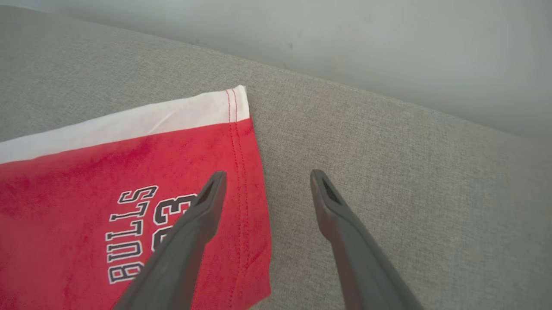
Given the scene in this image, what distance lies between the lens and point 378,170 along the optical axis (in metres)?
0.156

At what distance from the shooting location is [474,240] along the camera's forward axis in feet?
0.443

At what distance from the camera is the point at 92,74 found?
209 mm

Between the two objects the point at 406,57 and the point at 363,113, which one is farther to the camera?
the point at 406,57

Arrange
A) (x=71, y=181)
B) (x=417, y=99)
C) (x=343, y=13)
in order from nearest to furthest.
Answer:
(x=71, y=181)
(x=343, y=13)
(x=417, y=99)

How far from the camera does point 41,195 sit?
15.5 cm

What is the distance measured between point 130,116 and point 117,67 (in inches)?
3.07

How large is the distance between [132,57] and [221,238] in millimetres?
213

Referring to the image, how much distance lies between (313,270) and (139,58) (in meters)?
0.257

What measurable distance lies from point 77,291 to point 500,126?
494 millimetres

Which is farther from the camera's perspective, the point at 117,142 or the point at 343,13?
the point at 343,13

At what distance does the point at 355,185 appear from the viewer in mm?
152

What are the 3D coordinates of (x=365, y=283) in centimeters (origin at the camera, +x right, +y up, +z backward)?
(2.4, -3.1, -5.6)

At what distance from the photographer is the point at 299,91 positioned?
0.622ft

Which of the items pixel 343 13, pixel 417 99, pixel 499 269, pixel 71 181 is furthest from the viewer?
pixel 417 99

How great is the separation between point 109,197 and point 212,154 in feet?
0.266

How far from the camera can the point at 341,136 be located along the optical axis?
0.169 meters

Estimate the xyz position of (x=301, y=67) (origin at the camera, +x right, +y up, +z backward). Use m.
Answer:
(0.040, 0.161, -0.329)

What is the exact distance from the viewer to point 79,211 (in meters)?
0.150

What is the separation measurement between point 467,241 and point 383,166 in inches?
2.85

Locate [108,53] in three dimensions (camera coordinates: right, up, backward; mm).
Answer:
(-182, 127, -221)

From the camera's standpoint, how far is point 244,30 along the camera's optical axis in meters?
0.302

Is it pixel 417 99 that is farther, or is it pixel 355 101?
pixel 417 99
